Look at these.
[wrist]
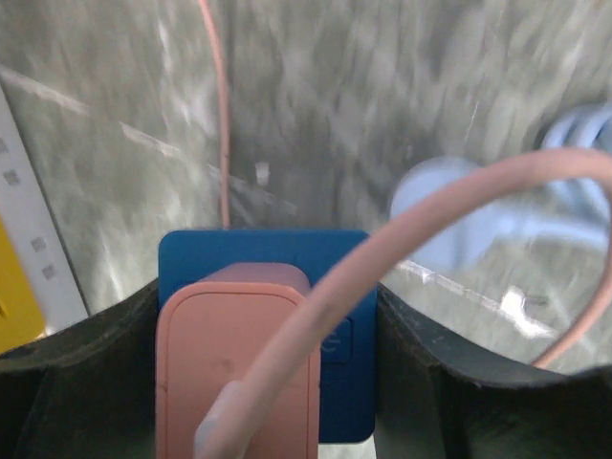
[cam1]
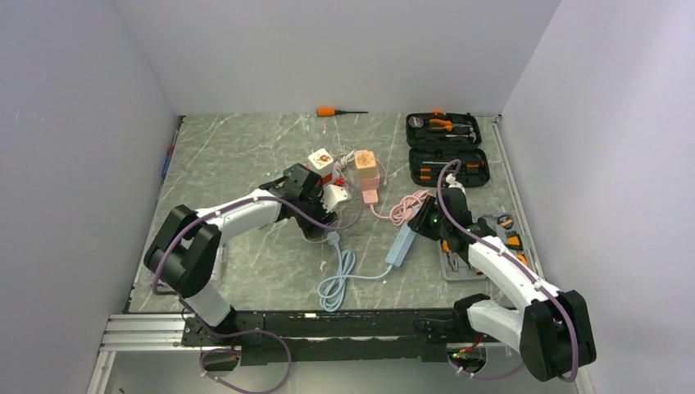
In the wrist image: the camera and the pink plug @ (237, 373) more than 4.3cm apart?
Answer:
yes
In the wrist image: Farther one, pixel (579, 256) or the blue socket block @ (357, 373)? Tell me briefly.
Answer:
Of pixel (579, 256) and the blue socket block @ (357, 373), the camera is farther from pixel (579, 256).
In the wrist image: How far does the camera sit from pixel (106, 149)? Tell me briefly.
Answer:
Along the camera's viewing axis, pixel (106, 149) is 17.4cm out.
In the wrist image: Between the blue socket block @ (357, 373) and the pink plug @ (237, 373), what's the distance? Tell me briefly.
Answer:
Measured point to point, the blue socket block @ (357, 373) and the pink plug @ (237, 373) are 4.0cm apart.
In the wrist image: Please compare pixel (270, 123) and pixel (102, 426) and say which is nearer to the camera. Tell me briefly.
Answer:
Of pixel (102, 426) and pixel (270, 123), the one nearer the lens is pixel (102, 426).
